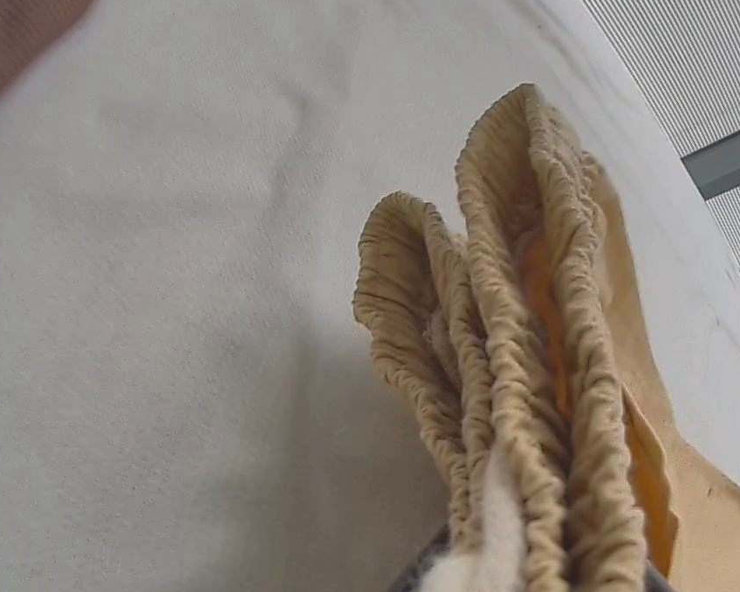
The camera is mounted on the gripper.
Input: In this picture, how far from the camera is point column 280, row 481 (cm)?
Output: 12.0 cm
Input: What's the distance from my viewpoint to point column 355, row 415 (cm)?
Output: 14.1 cm
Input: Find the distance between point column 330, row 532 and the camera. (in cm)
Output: 12.2 cm
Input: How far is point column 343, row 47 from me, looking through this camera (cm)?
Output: 19.5 cm
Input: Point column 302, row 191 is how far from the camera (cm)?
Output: 15.7 cm
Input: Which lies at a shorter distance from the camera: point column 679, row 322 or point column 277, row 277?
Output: Point column 277, row 277
